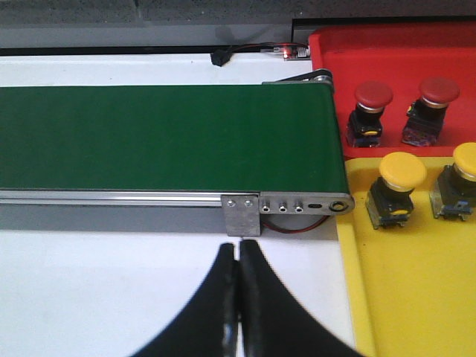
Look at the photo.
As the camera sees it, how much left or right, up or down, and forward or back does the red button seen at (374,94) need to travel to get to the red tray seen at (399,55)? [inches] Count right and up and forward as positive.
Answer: [3.8, 3.6, 6.5]
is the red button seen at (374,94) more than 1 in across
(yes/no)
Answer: Yes.
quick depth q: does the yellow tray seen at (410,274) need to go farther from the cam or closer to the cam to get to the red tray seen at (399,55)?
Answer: farther
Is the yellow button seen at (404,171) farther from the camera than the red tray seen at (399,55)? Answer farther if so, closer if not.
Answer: closer
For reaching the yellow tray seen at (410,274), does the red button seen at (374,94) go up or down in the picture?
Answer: down
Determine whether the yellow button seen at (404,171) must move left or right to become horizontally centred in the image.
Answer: left
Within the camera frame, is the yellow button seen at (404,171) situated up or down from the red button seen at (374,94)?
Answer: down
